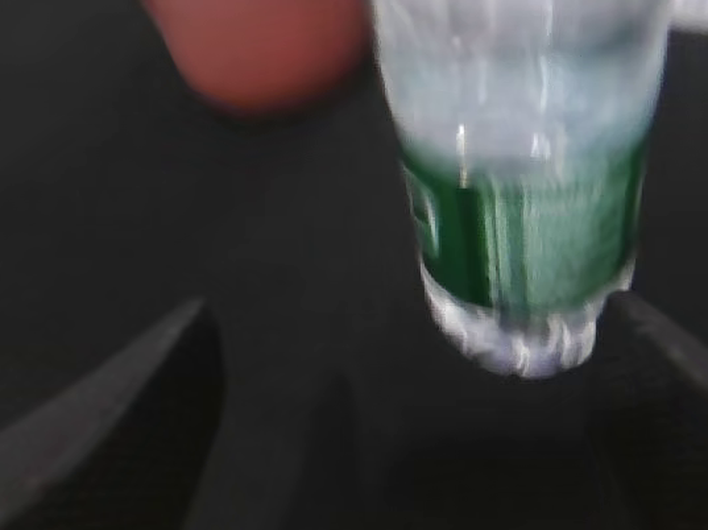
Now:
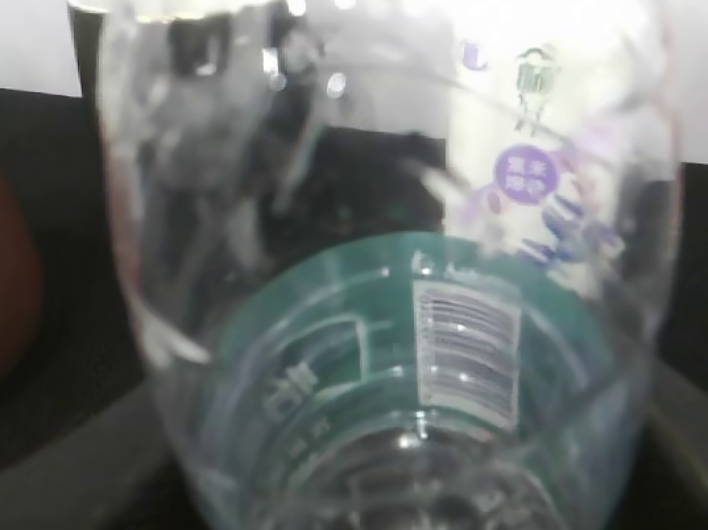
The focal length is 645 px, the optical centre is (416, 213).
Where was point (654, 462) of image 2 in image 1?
on the gripper
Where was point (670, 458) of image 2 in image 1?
on the gripper
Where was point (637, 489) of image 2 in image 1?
on the gripper
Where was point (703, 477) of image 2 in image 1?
on the gripper
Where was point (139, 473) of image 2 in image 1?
on the gripper
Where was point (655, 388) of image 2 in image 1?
on the gripper
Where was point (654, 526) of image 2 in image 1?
on the gripper
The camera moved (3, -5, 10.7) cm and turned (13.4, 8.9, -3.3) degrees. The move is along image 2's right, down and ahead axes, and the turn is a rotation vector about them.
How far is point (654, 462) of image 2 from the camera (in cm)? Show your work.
Match in image 1: it moves with the camera, so can't triangulate
Depth by eye ≈ 7.4 cm
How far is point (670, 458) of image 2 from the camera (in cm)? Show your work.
Match in image 1: it moves with the camera, so can't triangulate
Depth by eye ≈ 7.1 cm
